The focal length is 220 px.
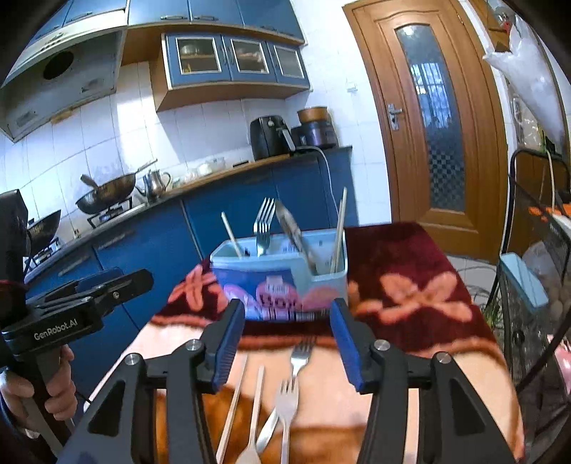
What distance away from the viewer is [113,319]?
593mm

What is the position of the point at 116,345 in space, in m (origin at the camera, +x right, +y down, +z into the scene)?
(-0.664, 0.380, 0.599)

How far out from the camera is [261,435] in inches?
6.22

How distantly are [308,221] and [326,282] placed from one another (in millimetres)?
1015

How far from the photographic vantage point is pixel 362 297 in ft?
1.10

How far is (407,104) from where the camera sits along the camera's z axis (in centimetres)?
100.5

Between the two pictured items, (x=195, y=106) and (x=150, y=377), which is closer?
(x=150, y=377)

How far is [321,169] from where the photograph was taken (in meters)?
1.28

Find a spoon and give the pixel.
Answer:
(249, 456)

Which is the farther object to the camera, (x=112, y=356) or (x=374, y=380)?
(x=112, y=356)

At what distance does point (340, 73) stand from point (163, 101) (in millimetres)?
1199

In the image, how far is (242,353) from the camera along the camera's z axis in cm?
27.0

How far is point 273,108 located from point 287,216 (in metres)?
1.65

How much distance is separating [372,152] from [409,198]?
0.42 meters

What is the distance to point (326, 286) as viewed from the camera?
0.27m

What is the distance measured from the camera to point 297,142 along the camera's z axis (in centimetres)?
142.3

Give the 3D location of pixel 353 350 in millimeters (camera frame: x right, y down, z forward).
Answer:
(28, 42, 79)

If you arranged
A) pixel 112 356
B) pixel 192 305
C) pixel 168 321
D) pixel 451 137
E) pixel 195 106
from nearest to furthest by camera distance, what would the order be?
pixel 168 321 < pixel 192 305 < pixel 112 356 < pixel 451 137 < pixel 195 106
